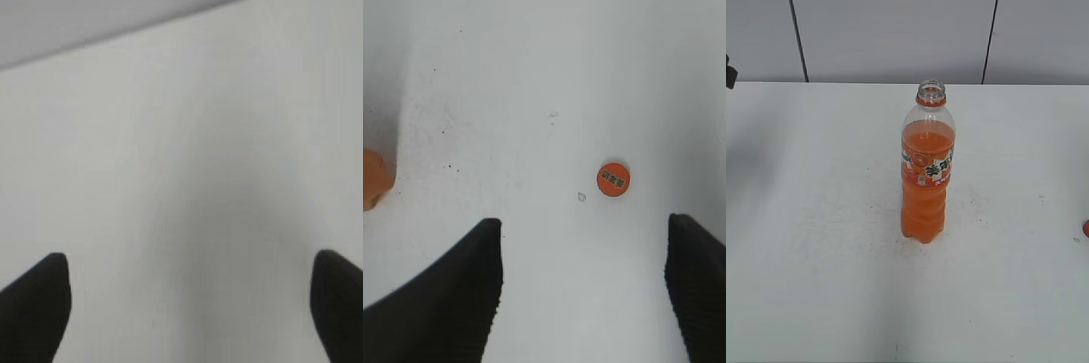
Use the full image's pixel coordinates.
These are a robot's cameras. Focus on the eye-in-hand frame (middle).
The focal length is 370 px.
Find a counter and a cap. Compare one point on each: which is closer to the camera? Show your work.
Counter: pixel (572, 75), depth ≈ 34.7 cm
Cap: pixel (613, 178), depth ≈ 31.5 cm
Compare the depths: 31.5 < 34.7
Closer to the camera: cap
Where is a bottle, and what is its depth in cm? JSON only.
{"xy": [364, 178], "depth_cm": 32.3}
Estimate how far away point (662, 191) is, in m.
0.320
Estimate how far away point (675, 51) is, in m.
0.336
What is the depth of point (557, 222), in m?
0.329
